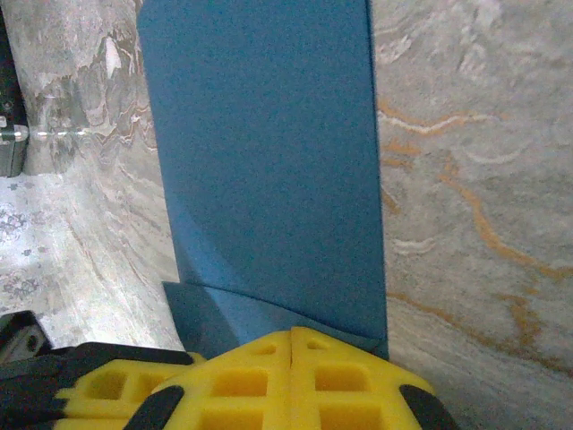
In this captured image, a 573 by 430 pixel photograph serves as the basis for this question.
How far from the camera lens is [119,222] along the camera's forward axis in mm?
203

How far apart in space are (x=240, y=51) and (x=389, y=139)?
51 millimetres

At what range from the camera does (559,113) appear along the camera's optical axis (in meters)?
0.046

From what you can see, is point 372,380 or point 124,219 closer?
point 372,380

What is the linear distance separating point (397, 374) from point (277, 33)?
0.256 feet

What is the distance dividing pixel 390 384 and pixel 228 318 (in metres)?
0.070

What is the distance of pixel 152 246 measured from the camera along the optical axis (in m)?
0.170

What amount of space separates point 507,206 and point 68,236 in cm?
38.2

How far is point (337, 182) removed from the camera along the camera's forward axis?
76mm

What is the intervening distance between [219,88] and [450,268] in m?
0.079

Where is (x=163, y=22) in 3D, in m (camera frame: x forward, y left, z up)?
(0.122, 0.044, 0.068)

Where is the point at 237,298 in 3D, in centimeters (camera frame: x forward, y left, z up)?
(11.5, 1.6, -2.7)

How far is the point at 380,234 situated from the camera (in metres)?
0.071

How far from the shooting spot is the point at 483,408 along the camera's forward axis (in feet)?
0.199

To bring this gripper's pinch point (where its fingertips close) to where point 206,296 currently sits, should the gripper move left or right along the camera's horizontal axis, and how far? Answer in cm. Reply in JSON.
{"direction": "left", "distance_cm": 3.2}

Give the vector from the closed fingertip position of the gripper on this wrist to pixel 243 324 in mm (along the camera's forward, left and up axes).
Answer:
(22, 16, -1)

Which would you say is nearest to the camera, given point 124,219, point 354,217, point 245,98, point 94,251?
point 354,217

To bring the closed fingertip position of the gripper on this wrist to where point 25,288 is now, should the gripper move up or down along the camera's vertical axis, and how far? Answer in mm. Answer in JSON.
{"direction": "down", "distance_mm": 93}

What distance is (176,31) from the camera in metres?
0.116

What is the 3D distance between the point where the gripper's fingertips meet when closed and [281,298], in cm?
1.3

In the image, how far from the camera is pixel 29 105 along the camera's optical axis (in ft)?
1.284

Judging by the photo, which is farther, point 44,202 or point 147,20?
point 44,202

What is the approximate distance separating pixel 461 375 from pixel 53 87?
337 millimetres

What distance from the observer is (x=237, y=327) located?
0.387ft

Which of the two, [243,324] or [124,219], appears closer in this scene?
[243,324]

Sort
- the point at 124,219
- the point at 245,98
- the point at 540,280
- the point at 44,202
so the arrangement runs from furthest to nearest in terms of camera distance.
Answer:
the point at 44,202, the point at 124,219, the point at 245,98, the point at 540,280

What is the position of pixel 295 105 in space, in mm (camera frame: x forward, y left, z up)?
(81, -2, 26)
